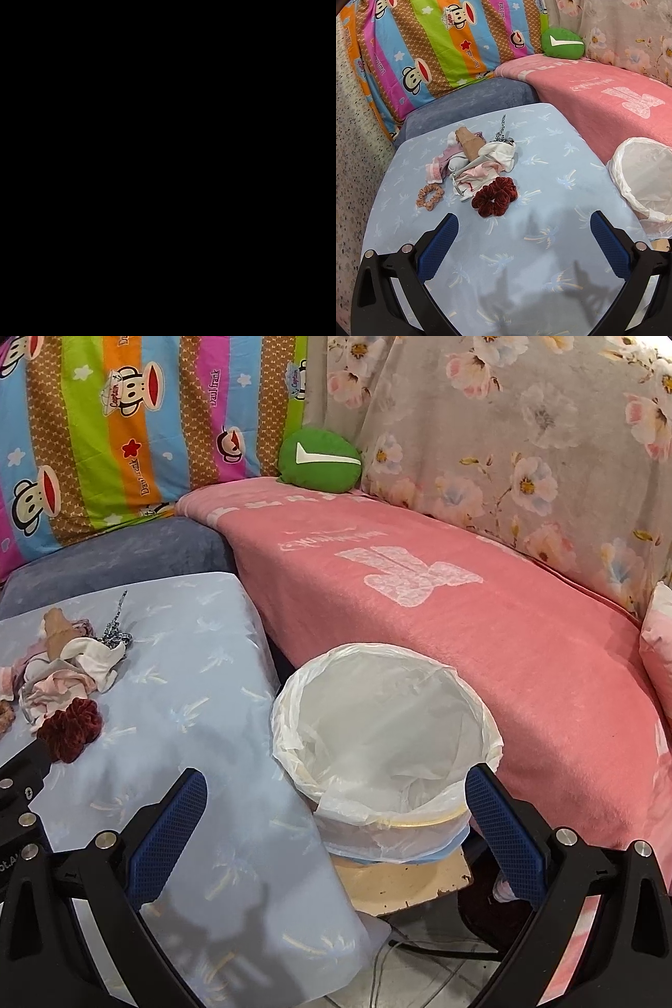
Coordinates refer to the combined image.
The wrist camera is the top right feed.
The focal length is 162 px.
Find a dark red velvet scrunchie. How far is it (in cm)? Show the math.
Position in the image: (495, 197)
Edge pixels: (478, 213), (513, 183)
Size in pixels = sqrt((513 - 478)**2 + (213 - 183)**2) = 46 px
Actual size ~ 8.7 cm
Depth = focal length * actual size / size in pixels = 162 * 8.7 / 46 = 30.6 cm
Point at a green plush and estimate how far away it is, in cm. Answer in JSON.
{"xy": [562, 43], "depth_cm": 95.0}
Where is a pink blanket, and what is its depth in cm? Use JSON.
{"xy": [626, 113], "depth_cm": 40.5}
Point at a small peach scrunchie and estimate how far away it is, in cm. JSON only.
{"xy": [429, 197], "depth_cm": 33.0}
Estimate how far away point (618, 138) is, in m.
0.458
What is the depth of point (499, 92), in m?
0.765
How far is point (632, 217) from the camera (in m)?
0.235
